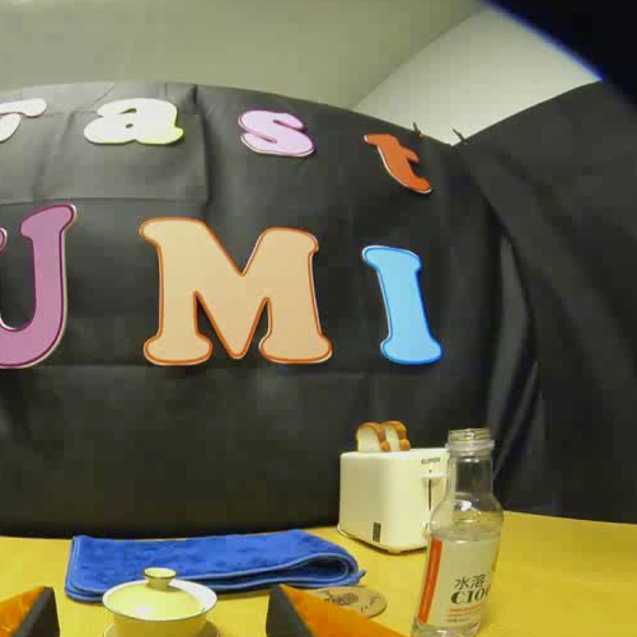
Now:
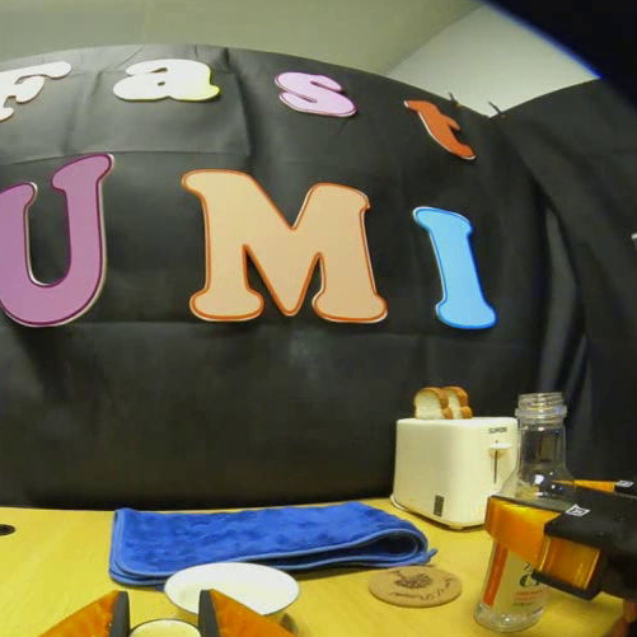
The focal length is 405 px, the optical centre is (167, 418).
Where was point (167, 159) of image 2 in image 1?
[128, 206]
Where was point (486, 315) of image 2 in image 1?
[431, 350]
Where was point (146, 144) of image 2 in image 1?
[110, 190]
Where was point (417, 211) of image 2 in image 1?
[367, 250]
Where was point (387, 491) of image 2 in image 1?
[333, 520]
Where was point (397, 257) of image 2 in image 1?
[343, 297]
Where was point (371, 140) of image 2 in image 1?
[327, 179]
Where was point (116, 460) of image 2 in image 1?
[76, 493]
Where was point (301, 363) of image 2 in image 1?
[249, 402]
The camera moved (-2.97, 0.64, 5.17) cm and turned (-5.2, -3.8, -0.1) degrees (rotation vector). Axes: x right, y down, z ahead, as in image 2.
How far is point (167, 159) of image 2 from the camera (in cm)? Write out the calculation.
In image 1: (128, 206)
Lens distortion: too large to triangulate
Estimated depth ≈ 59.8 cm
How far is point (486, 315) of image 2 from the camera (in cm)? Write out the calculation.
In image 1: (431, 350)
Lens distortion: too large to triangulate
Estimated depth ≈ 60.1 cm
